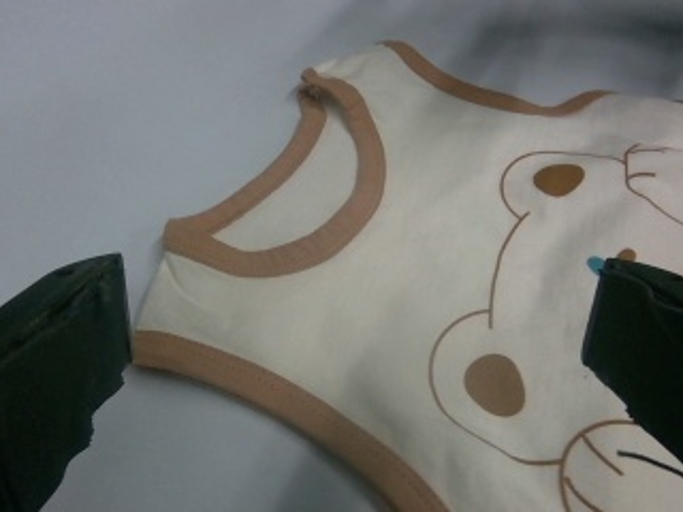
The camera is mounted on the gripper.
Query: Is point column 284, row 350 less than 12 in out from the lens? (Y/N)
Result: Y
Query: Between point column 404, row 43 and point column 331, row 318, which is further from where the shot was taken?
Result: Point column 404, row 43
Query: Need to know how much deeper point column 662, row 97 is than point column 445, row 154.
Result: 2.1 in
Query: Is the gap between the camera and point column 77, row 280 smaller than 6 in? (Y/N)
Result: Y
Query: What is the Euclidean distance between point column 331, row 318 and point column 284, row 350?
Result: 0.9 in
